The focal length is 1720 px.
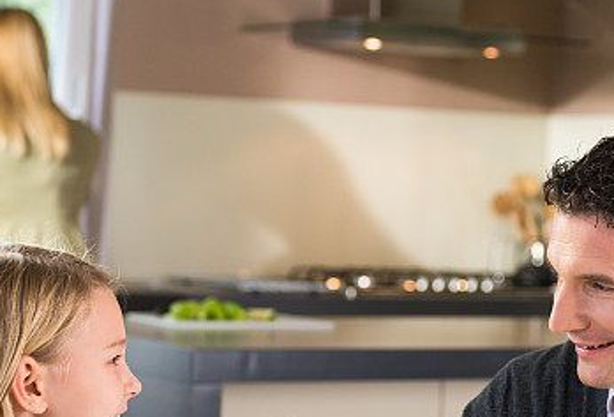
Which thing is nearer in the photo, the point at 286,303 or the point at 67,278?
the point at 67,278

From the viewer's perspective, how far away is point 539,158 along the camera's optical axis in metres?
6.15

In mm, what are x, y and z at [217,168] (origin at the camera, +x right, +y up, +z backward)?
(-288, 128, -5591)

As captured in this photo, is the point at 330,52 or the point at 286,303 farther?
the point at 330,52

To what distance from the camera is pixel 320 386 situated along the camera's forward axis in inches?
127

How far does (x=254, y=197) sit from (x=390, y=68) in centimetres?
69

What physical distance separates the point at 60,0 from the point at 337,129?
3.32ft

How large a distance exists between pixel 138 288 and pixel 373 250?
3.79 feet

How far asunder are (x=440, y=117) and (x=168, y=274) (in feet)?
3.80

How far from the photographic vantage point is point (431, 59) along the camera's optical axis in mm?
5988

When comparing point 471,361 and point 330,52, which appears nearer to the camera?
point 471,361

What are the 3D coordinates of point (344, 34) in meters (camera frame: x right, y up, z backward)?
(0.12, 0.55, -5.48)

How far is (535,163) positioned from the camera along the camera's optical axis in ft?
20.1

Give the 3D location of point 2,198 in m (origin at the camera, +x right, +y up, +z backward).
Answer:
(-0.83, 0.03, -4.72)

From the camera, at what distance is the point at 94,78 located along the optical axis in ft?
18.1

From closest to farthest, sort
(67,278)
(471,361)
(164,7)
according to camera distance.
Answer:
(67,278)
(471,361)
(164,7)

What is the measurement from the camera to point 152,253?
216 inches

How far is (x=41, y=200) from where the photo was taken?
4743mm

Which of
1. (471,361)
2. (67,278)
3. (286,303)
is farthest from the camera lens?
(286,303)

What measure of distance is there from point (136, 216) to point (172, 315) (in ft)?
5.98

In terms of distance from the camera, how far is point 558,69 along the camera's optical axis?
6.18 metres

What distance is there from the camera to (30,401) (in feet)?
5.32

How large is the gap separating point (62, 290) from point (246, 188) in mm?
4019
